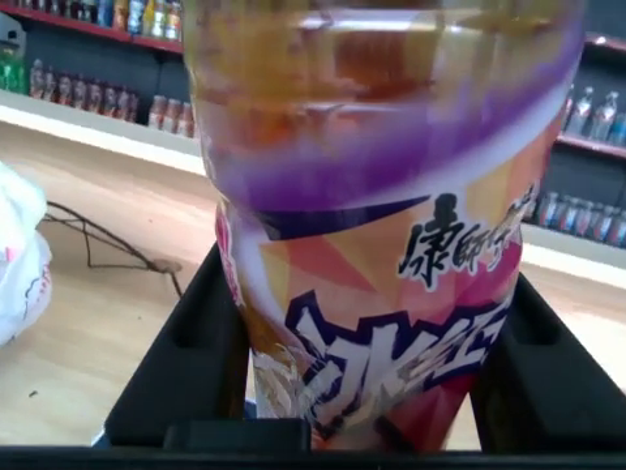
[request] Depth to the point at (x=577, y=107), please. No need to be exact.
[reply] 168 cm
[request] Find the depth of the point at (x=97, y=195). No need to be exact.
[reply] 65 cm
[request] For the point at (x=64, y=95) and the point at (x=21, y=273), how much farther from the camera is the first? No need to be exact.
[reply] 146 cm
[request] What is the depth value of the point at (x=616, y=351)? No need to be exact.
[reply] 53 cm
